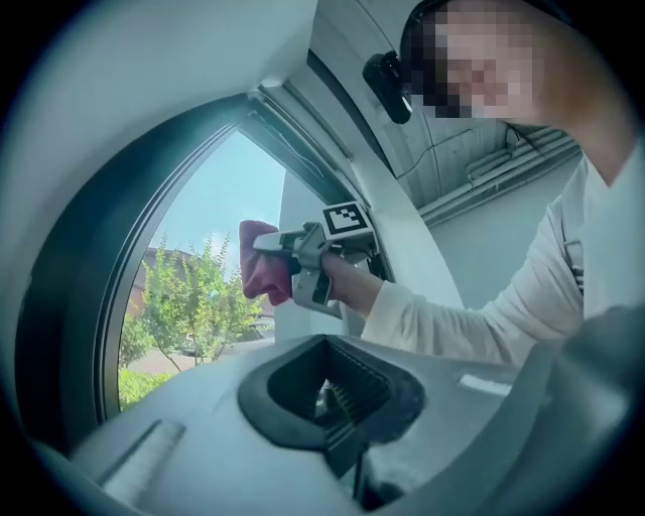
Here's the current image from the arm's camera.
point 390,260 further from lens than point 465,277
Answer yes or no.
No.
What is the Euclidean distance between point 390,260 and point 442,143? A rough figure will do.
About 1.8 metres.
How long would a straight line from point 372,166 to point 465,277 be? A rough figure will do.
About 1.8 metres.
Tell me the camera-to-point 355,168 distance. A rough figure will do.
About 1.1 metres.
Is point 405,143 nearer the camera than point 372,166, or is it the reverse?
Point 372,166.
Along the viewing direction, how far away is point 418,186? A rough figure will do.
About 1.8 metres.
